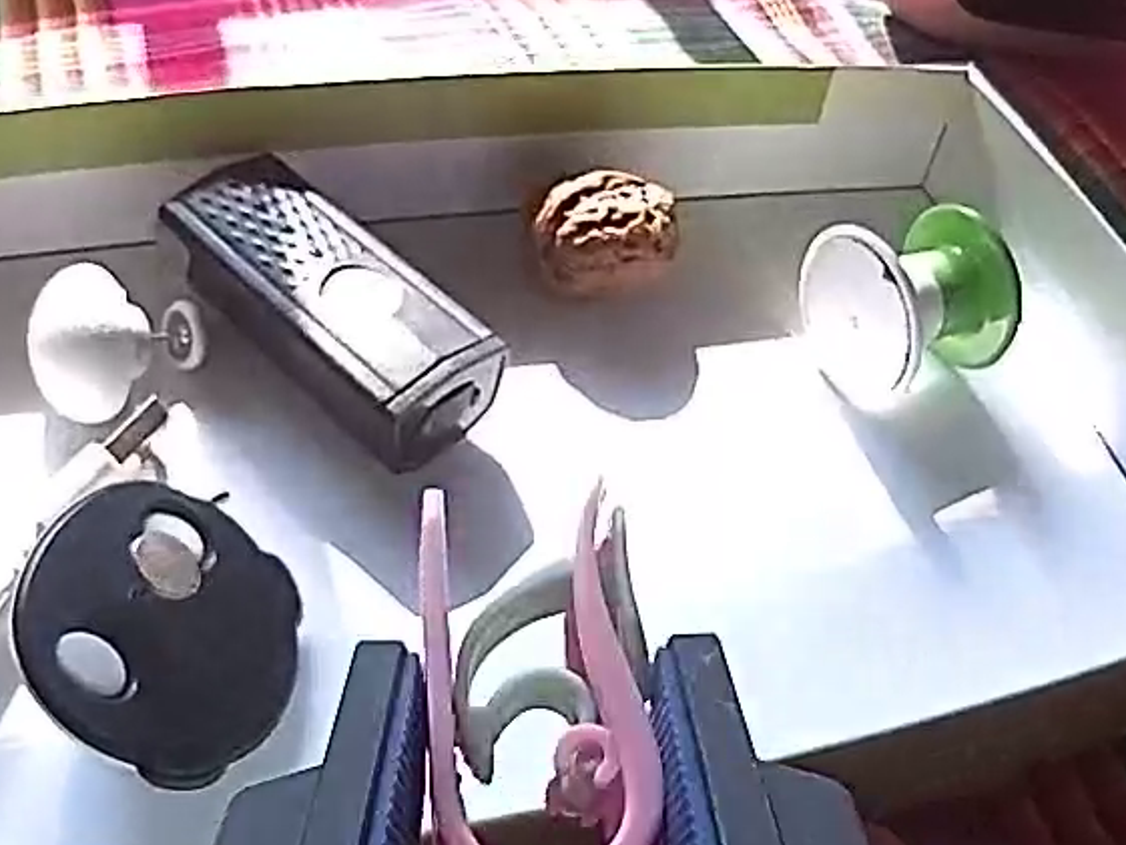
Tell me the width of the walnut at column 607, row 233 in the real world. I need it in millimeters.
I'd say 28 mm.
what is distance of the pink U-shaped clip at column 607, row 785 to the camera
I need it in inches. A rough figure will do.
The camera is 4 in from the pink U-shaped clip at column 607, row 785.
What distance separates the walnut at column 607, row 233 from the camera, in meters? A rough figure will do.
I'd estimate 0.23 m.
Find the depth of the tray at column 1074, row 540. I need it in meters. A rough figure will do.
Depth: 0.22 m.
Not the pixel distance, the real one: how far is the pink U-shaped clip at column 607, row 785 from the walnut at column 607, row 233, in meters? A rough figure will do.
They're about 0.13 m apart.
